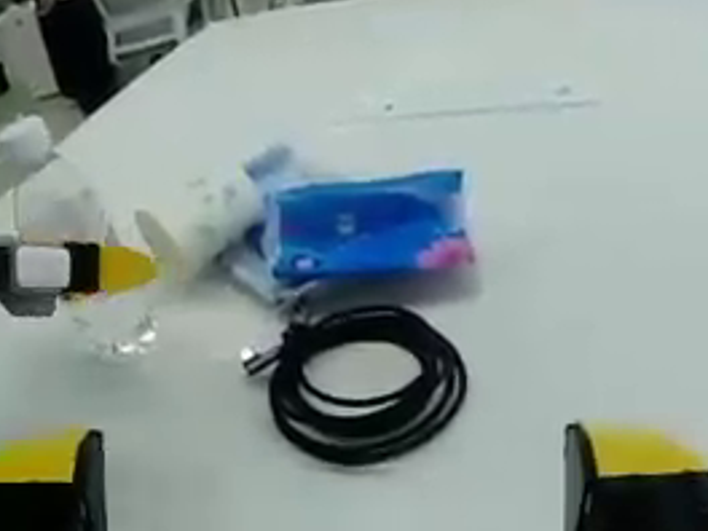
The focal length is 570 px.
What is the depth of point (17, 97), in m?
4.396
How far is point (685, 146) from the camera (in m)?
0.434
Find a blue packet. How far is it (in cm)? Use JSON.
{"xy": [395, 223], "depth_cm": 38.1}
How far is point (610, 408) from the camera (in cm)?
25.4
